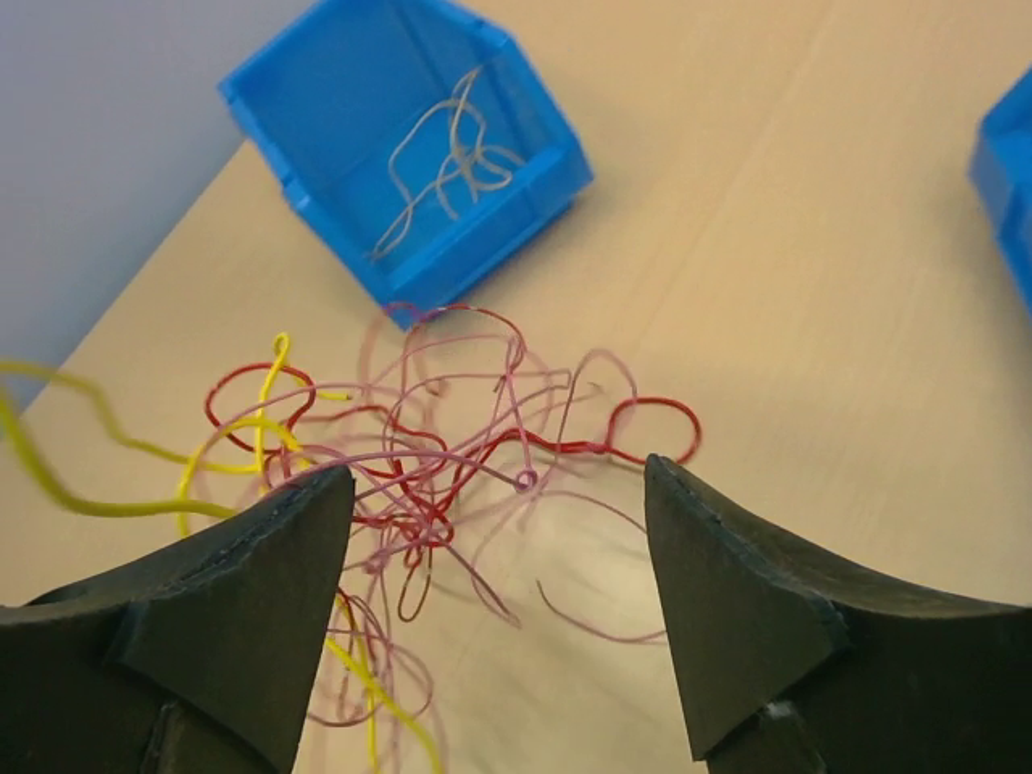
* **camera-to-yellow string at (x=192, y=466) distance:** 443 millimetres.
